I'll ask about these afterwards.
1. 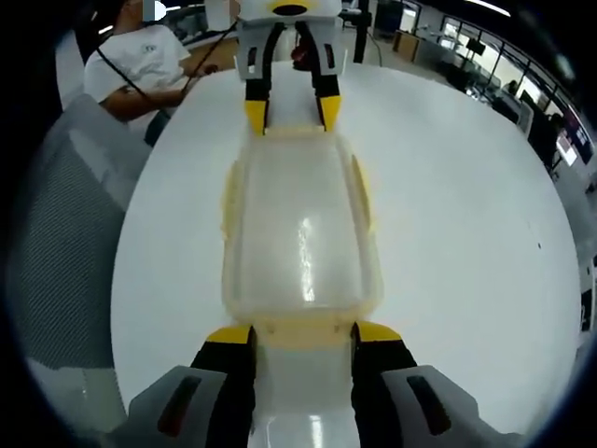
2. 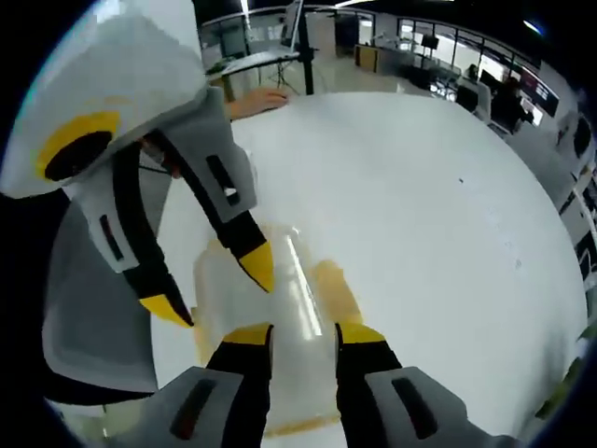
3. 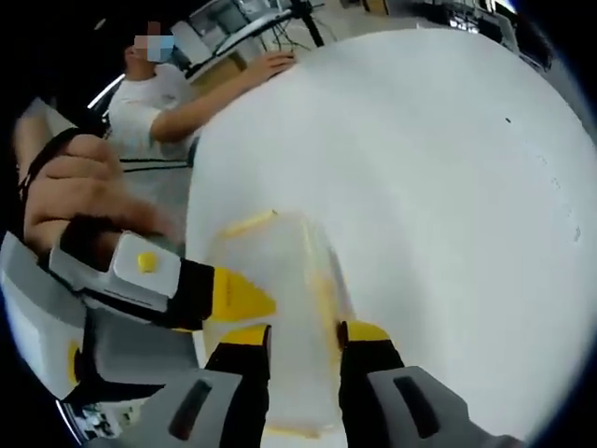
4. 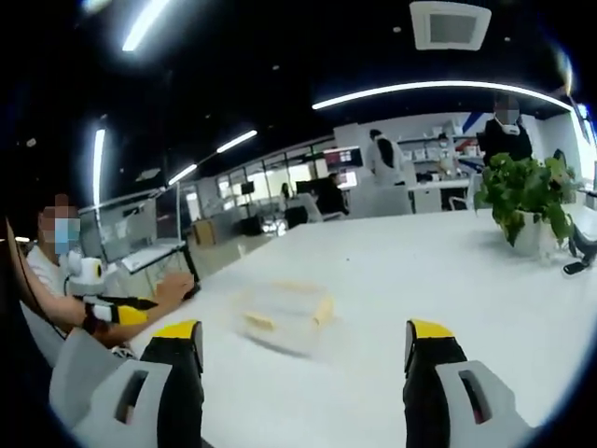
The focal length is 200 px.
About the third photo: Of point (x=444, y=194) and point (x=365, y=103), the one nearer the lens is point (x=444, y=194).
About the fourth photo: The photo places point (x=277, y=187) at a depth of 551.0 cm.
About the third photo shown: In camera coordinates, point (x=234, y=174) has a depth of 30.9 cm.
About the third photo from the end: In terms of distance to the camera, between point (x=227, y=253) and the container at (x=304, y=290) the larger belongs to point (x=227, y=253).
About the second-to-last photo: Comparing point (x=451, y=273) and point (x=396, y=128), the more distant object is point (x=396, y=128).
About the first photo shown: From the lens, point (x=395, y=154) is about 19.4 cm away.
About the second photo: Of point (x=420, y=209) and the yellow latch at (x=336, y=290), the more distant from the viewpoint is point (x=420, y=209).
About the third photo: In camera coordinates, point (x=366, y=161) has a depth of 21.9 cm.
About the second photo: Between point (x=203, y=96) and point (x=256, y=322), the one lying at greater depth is point (x=256, y=322).
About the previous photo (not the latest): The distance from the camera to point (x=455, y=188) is 16.4 cm.
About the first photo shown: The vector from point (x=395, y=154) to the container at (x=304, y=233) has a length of 14.6 cm.
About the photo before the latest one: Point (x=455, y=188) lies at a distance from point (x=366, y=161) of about 11.2 cm.
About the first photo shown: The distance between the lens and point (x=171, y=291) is 13.4 cm.
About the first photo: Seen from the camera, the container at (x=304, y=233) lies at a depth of 14.1 cm.
